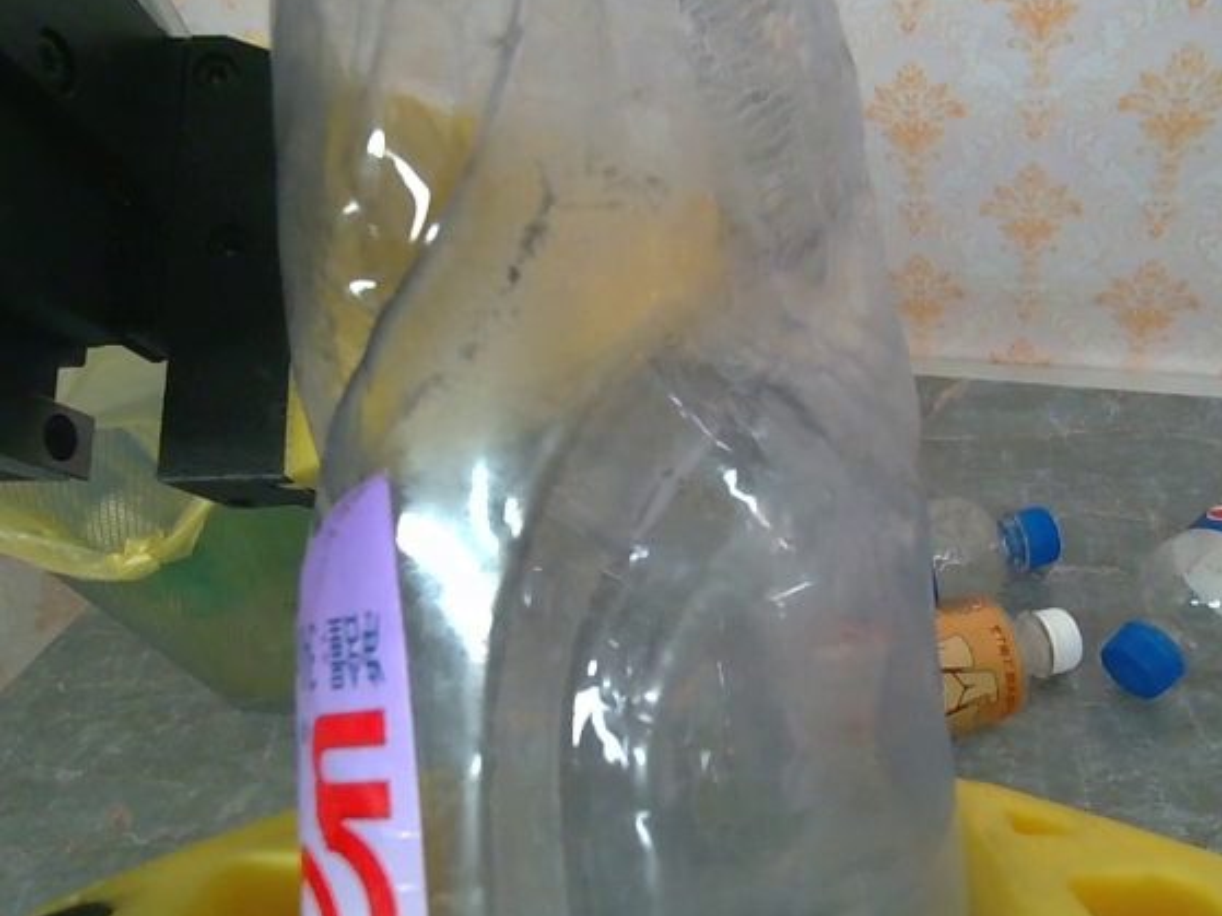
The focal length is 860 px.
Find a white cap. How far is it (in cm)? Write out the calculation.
Location: (1065, 639)
Edge pixels: (1052, 609), (1072, 669)
Size in pixels = √((1072 − 1052)² + (669 − 609)²) = 63 px
Physical size ≈ 2.9 cm
Depth = focal length × physical size ÷ size in pixels = 860 × 2.9 ÷ 63 = 39.6 cm
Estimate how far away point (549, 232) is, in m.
0.07
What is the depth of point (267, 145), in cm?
11.9
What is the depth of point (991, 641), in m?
0.37
